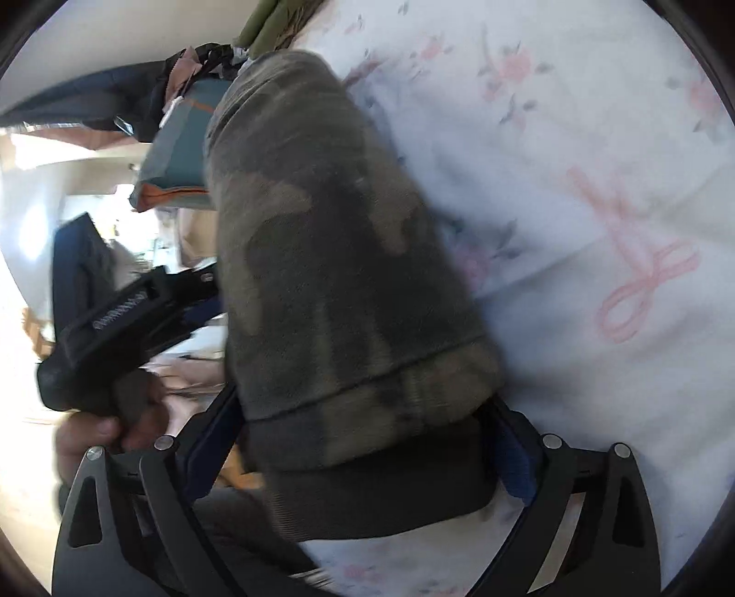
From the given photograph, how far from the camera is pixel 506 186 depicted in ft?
0.275

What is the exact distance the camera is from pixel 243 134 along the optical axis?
0.106m

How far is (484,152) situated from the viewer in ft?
0.292

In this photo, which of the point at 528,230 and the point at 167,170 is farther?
the point at 167,170

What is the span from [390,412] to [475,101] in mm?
122

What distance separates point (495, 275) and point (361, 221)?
49 mm

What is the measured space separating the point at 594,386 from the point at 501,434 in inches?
1.31

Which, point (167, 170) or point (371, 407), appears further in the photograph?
point (167, 170)

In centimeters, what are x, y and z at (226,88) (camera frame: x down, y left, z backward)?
(-85.4, 51.6, -77.7)

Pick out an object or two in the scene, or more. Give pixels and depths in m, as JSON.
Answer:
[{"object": "pants", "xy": [331, 256], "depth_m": 0.080}]

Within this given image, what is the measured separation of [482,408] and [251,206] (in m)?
0.106

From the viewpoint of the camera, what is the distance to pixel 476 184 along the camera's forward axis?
9.4 cm

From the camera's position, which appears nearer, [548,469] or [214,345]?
[548,469]

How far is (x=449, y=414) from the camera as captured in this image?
0.070 m

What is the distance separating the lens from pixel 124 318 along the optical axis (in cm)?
10.6

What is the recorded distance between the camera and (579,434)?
0.201 ft

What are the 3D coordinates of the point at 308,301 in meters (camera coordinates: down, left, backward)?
(-0.001, 0.014, -0.078)

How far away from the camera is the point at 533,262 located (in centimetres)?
7.7
